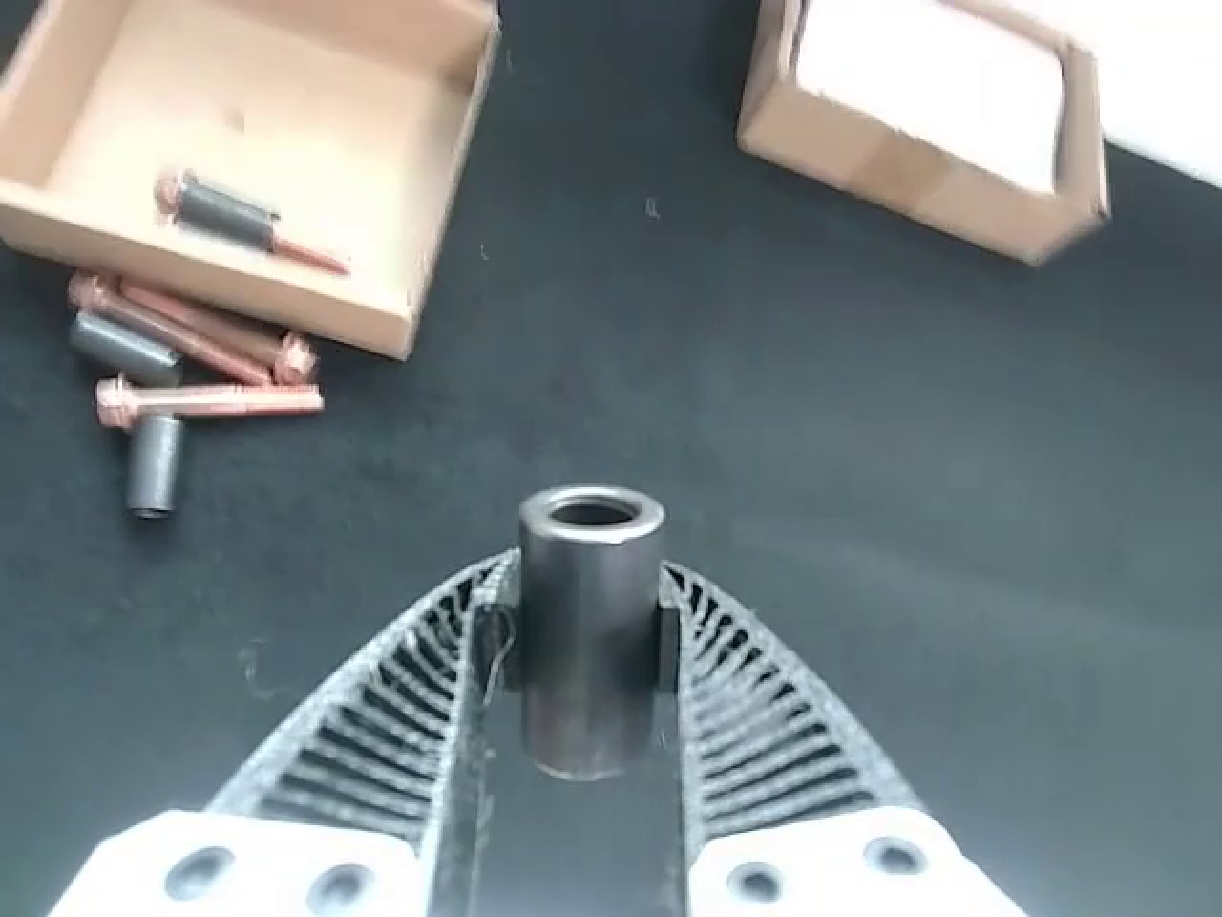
[request] Quick check: width of the dark sleeve?
[reply] 2.0cm
[request] What would a ruler say the dark sleeve is, lengthwise?
[reply] 4.2cm
